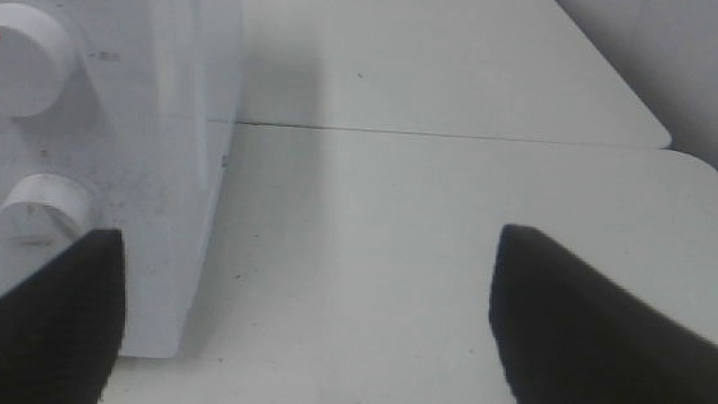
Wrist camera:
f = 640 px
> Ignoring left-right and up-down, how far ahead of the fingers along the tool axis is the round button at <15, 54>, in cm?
10.9 cm.
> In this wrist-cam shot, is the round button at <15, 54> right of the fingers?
no
